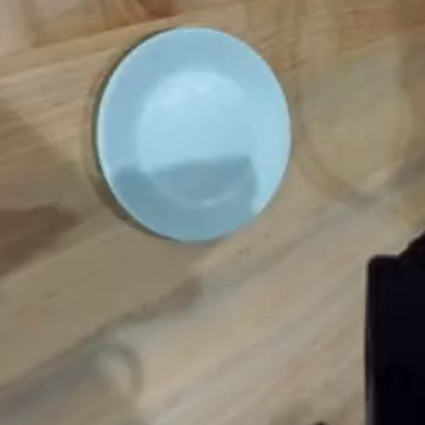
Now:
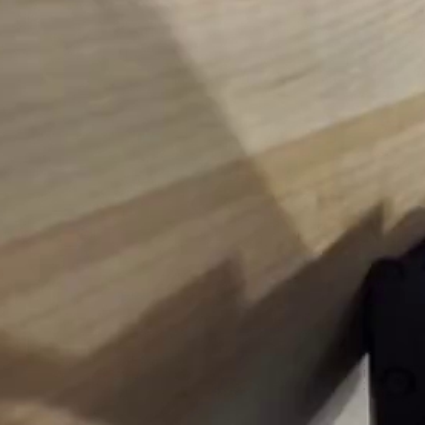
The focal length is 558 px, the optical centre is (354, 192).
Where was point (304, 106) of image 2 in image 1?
out of view
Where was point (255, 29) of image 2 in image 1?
out of view
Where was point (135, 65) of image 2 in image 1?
out of view
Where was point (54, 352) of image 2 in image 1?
out of view
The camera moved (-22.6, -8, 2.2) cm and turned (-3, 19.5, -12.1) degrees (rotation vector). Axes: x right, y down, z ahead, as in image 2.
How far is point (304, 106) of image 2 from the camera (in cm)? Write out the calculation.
Match in image 1: out of view, so can't triangulate
Estimated depth ≈ 10.0 cm
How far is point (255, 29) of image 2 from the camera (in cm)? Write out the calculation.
Match in image 1: out of view, so can't triangulate
Estimated depth ≈ 8.2 cm
